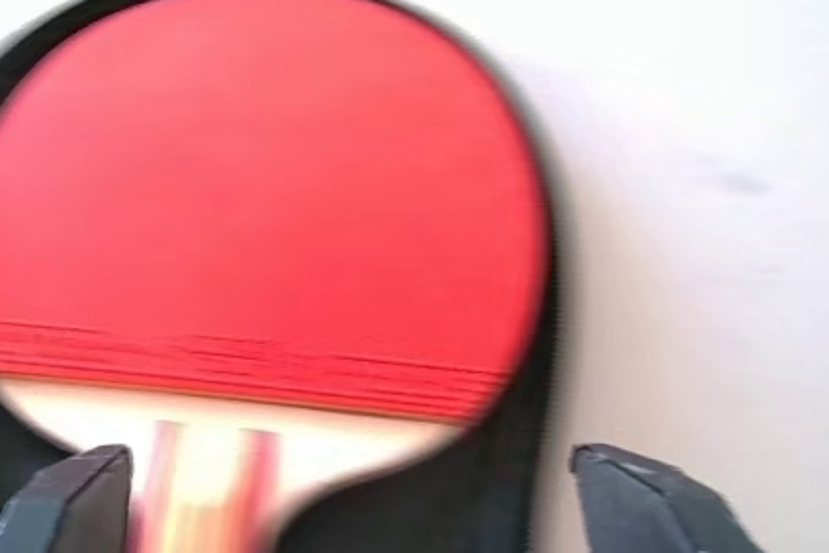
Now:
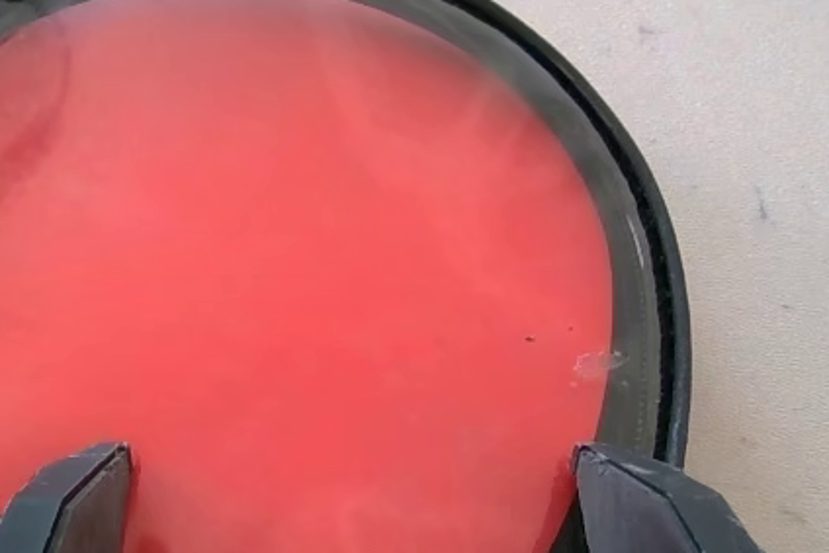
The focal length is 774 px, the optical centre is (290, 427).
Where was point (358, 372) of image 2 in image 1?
out of view
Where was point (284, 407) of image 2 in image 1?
out of view
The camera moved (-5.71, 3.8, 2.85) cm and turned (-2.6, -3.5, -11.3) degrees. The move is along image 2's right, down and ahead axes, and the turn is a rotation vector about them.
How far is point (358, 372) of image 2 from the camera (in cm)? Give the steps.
In image 1: out of view, so can't triangulate
Depth ≈ 14.2 cm
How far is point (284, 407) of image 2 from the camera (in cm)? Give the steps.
In image 1: out of view, so can't triangulate
Depth ≈ 13.8 cm
